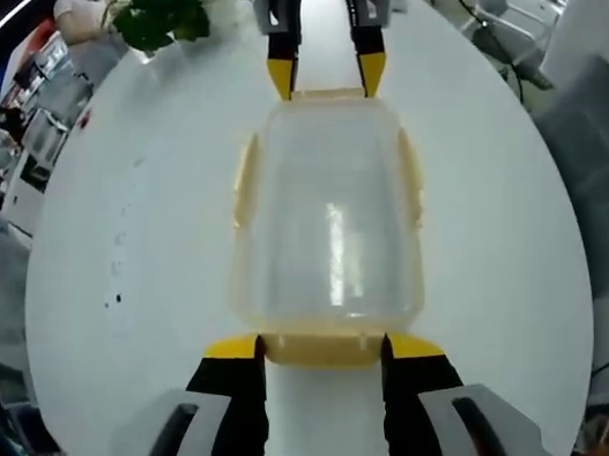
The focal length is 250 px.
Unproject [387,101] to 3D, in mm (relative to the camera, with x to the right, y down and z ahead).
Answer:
(100, -156, 259)

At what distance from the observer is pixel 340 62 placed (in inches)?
11.88

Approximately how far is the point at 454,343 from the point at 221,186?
27.7 cm

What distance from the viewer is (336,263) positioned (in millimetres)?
199

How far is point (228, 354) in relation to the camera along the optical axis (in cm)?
8.8

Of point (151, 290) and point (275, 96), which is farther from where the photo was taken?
point (275, 96)

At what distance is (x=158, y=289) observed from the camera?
0.231 m

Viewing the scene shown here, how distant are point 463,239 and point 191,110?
15.92 inches

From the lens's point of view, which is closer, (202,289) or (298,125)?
(202,289)

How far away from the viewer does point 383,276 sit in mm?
188

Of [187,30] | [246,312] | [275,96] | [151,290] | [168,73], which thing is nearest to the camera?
[246,312]

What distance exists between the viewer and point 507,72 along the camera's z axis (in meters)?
0.693

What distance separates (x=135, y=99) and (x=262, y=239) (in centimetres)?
50.5

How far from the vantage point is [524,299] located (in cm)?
15.6

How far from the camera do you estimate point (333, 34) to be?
34.1 cm

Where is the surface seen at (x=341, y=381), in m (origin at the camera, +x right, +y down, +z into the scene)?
(0.028, 0.126, 0.170)

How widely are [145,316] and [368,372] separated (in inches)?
9.40

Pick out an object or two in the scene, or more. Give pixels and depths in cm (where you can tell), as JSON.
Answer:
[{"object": "white table", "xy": [120, 232], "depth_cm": 27.2}, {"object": "plant", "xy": [172, 5]}, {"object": "container", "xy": [327, 221], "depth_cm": 21.2}, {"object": "yellow side latch", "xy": [244, 179]}]
